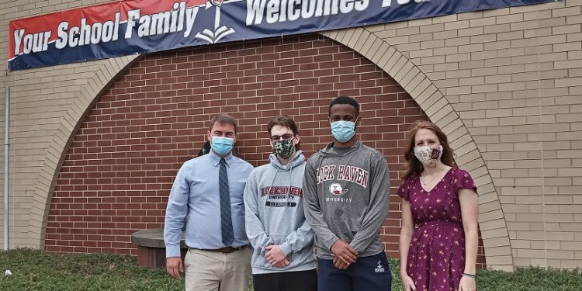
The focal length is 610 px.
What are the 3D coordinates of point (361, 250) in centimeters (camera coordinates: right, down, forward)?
(43, 63, 369)

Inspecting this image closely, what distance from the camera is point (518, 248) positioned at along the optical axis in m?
7.11

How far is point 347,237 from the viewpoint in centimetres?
379

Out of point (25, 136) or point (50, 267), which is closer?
point (50, 267)

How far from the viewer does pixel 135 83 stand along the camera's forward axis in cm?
986

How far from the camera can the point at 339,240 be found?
146 inches

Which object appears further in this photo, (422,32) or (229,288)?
(422,32)

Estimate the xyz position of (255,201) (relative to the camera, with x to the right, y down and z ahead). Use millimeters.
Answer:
(-242, 383, 4172)

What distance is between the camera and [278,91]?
8773 mm

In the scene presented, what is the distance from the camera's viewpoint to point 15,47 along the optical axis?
10875 mm

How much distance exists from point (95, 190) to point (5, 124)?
2.18 m

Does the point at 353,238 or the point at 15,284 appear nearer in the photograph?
the point at 353,238

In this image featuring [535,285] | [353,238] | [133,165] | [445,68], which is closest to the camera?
[353,238]

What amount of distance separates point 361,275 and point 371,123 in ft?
15.1

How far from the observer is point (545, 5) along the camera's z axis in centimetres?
707

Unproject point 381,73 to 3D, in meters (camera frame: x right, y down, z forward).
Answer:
(1.21, -0.96, 8.14)

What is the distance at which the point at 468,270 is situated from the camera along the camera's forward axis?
346 cm

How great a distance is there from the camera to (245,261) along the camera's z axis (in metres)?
4.41

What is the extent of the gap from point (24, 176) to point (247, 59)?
465 cm

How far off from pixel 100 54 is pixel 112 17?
0.65m

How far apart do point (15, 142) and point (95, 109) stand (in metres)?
1.73

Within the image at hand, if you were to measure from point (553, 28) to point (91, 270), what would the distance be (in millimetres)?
6739

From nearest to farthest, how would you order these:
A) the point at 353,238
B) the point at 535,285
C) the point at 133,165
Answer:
the point at 353,238 → the point at 535,285 → the point at 133,165
